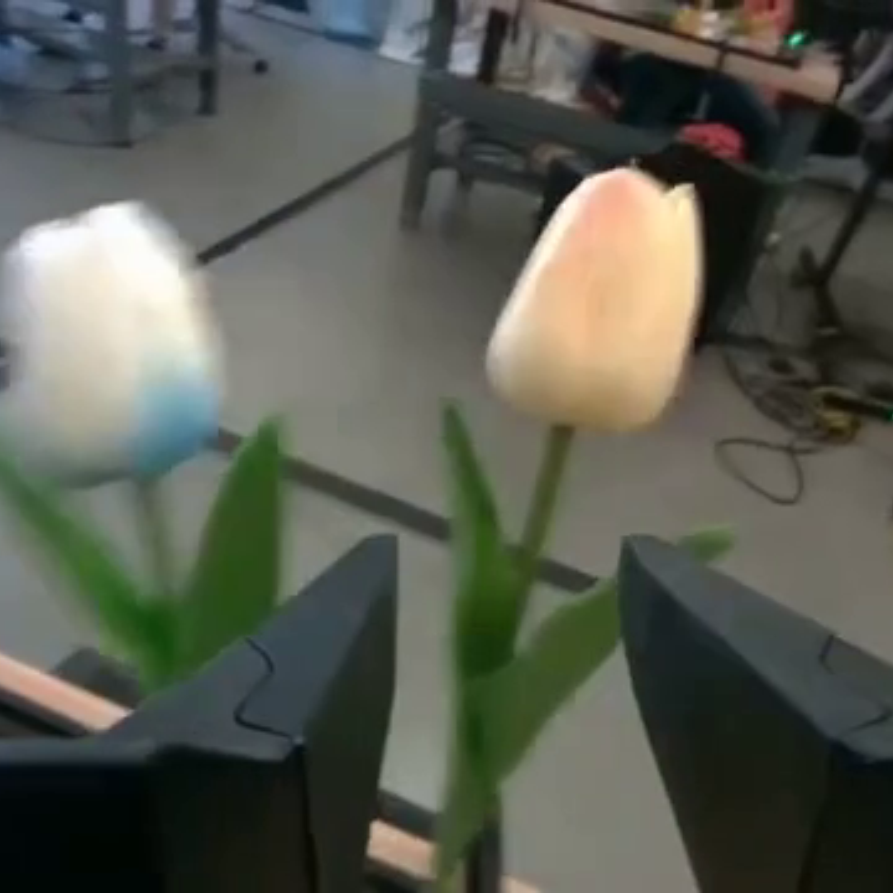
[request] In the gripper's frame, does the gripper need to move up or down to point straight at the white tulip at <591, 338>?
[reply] up
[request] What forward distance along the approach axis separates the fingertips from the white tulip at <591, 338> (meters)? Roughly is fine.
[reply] 0.04m
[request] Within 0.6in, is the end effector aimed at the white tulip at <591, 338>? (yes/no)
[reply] no
